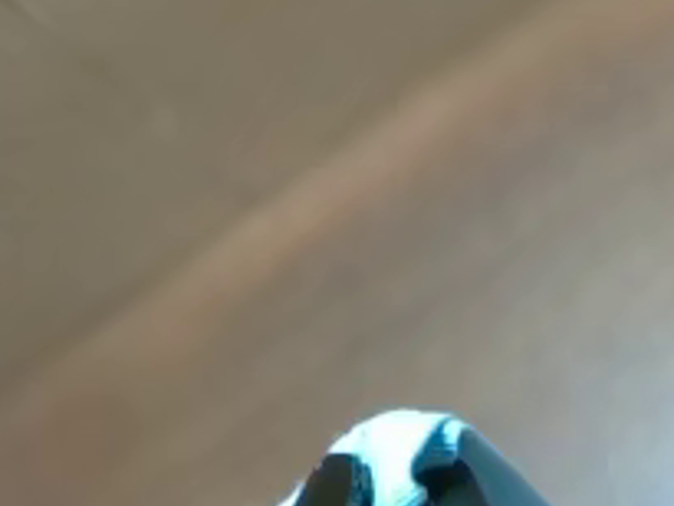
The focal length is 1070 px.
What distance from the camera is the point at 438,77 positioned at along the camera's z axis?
31.56 inches

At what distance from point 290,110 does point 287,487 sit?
26.3 centimetres

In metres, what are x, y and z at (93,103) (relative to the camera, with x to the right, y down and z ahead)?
(-0.160, -0.100, 0.706)

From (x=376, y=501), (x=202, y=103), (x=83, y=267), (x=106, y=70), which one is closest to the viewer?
(x=376, y=501)

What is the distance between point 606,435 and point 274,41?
0.333 m

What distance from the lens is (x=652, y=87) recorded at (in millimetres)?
708

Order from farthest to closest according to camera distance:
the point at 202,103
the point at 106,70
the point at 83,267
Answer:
the point at 83,267 → the point at 202,103 → the point at 106,70

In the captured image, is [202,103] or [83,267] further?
[83,267]

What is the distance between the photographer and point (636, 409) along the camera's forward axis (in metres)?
0.629

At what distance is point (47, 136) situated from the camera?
2.342 ft

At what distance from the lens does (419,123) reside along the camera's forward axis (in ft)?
2.618

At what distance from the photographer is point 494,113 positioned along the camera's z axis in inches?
30.17

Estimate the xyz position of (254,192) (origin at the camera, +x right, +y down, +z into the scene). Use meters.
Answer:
(-0.063, -0.049, 0.832)

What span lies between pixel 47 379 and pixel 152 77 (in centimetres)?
29.7

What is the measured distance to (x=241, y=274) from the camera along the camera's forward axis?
0.824 metres

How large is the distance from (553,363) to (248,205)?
288 mm

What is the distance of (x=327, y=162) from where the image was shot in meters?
0.827

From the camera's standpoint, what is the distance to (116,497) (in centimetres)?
79.6

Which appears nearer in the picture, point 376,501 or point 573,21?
point 376,501

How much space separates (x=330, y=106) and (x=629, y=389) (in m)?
0.302

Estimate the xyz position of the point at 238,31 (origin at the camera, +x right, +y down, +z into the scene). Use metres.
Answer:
(-0.065, -0.148, 0.703)

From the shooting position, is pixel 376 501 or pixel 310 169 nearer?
pixel 376 501

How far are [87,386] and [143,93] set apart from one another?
0.260 meters
